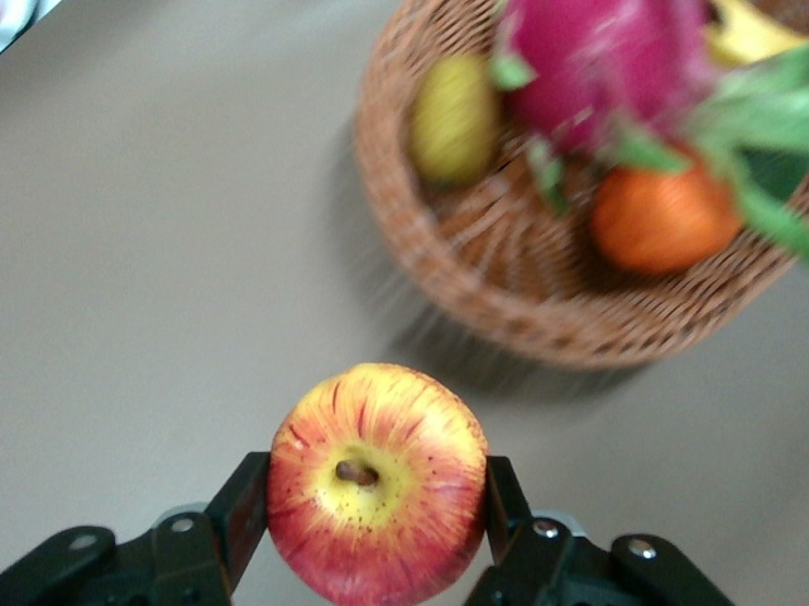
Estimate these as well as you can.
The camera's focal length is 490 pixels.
Ignore everything else; how wide is the green fruit? Round it.
About 0.05m
What distance separates the green fruit from the camera? Round it.
About 0.25m
